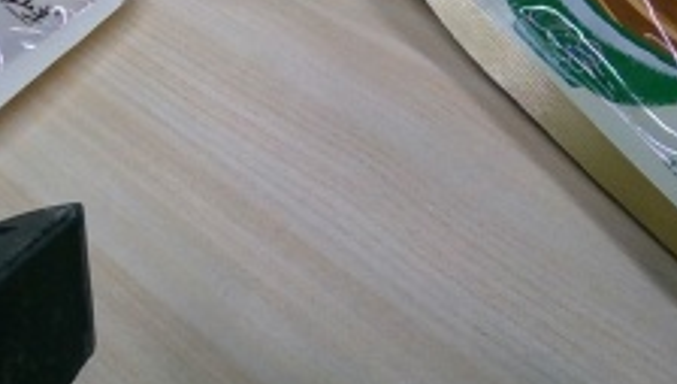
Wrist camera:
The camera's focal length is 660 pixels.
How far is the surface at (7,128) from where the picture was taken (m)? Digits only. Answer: 0.156
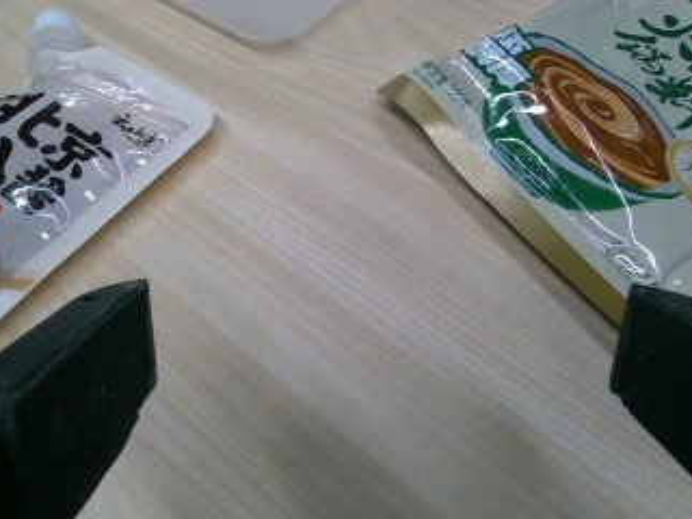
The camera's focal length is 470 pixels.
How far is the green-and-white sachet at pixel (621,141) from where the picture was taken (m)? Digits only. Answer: 0.149
